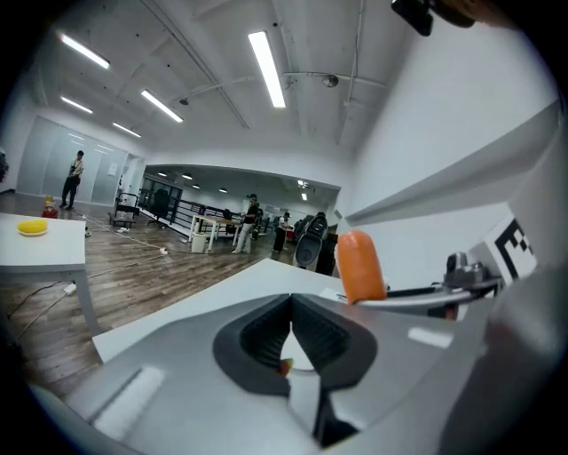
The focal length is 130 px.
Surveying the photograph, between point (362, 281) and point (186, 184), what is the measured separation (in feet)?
19.922

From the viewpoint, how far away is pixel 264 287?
0.549 m

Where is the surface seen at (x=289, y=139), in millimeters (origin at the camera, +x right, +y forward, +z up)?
(78, 2731, 1989)

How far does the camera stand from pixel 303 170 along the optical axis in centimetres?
266.0

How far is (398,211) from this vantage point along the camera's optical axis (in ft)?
3.469

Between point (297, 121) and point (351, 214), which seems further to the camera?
point (297, 121)

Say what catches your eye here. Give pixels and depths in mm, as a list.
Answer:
- sausage (360, 264): 117 mm

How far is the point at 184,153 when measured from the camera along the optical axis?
10.142 feet

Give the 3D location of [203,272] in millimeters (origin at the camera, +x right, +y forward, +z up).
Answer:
(-1208, 1729, -669)

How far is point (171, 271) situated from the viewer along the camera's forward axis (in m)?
1.421

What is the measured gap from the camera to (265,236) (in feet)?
15.997

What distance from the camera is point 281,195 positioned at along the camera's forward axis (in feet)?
15.321

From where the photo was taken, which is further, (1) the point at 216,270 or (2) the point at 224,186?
(2) the point at 224,186

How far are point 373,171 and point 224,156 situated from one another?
319.4cm

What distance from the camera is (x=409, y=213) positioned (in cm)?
87.9

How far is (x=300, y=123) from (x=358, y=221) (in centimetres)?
219.1

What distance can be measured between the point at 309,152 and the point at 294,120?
767mm

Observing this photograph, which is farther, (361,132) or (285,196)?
(285,196)
